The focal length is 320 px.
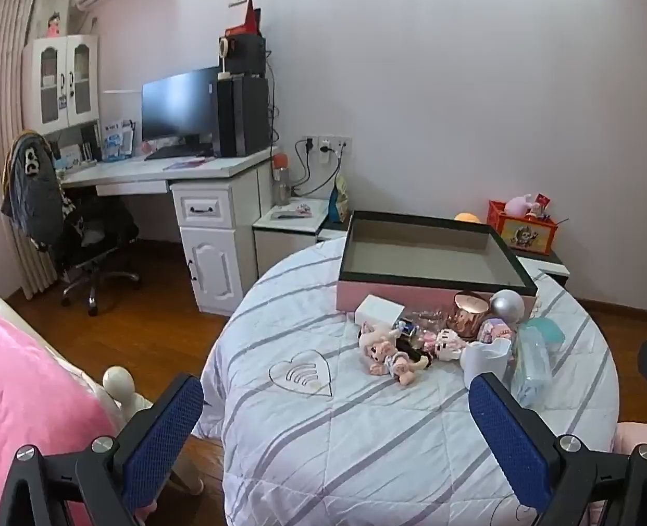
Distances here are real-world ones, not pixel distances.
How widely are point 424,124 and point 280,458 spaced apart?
4.929 feet

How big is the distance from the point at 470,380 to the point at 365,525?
0.179 metres

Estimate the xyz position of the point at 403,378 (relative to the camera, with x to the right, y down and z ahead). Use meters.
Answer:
(0.081, 0.117, 0.305)

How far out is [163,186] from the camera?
1.227m

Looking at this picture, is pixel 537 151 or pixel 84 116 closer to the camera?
pixel 537 151

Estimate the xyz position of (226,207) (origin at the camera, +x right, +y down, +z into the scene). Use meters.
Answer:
(-0.383, -0.220, 1.214)

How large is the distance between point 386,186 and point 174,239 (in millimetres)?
1456

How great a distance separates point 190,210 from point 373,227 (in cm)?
93.6

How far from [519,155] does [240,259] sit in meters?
1.418

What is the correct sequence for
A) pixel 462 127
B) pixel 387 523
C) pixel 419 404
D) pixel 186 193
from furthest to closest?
1. pixel 462 127
2. pixel 186 193
3. pixel 419 404
4. pixel 387 523

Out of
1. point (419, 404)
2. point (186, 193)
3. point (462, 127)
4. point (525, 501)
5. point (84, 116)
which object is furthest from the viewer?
point (84, 116)

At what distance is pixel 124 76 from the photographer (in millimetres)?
1572

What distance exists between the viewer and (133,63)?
1517 mm

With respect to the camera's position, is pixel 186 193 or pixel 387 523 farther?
pixel 186 193

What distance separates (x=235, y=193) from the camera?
1.222 meters

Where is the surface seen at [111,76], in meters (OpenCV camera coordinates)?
(-1.475, -1.319, 1.582)

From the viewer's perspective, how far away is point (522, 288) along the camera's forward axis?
0.371m

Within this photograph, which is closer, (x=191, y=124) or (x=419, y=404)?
(x=419, y=404)

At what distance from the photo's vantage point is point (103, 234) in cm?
145.5

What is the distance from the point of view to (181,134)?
1502 mm

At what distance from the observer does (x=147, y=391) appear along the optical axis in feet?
3.517

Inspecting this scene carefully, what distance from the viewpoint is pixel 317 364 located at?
33.2 centimetres

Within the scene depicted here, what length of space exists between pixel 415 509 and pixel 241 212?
4.136ft
